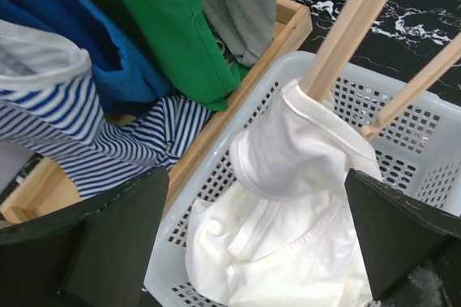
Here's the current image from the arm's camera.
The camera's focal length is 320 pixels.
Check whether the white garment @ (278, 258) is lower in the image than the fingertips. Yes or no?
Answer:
yes
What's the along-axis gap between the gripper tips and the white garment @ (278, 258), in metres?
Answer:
about 0.031 metres
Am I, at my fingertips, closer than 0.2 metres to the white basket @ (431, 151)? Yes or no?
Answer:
no
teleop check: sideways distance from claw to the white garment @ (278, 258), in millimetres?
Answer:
20 millimetres to the right
